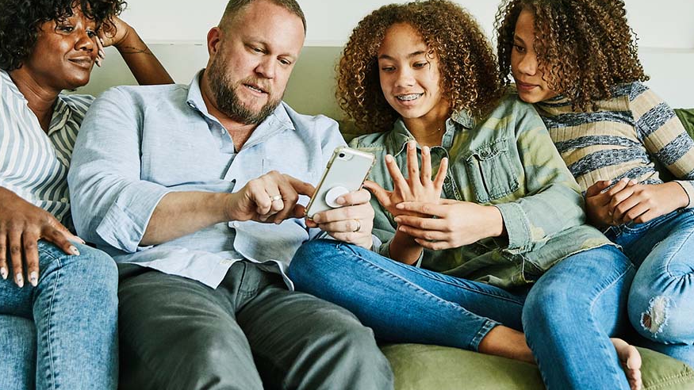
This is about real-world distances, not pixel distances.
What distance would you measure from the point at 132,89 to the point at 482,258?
85 cm

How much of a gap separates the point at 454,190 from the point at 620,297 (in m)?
0.44

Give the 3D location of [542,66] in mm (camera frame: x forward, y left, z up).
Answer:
(1908, -459, 301)

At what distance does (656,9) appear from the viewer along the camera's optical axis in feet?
8.70

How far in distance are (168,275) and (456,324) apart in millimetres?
543

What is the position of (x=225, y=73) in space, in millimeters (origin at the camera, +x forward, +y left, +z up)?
(1755, 266, 267)

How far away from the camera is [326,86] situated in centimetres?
228

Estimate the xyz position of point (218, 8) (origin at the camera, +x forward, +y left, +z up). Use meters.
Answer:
(2.48, 0.40, 0.58)

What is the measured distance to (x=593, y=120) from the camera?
1.92 metres

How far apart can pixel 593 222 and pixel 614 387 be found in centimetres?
55

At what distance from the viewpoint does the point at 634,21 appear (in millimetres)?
2646

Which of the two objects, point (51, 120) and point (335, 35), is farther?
point (335, 35)

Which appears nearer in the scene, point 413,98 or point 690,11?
point 413,98

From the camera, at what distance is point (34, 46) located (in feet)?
5.86

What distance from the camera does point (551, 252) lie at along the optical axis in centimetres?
169

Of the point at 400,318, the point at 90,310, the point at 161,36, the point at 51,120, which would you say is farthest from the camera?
the point at 161,36

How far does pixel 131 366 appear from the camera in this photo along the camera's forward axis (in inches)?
51.9

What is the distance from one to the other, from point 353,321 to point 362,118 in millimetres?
778

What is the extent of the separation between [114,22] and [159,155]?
19.8 inches

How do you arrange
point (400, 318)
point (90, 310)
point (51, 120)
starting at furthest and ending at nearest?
1. point (51, 120)
2. point (400, 318)
3. point (90, 310)

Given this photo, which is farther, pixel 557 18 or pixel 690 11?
pixel 690 11

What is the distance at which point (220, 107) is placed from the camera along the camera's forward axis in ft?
5.84

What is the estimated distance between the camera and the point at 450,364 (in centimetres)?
142
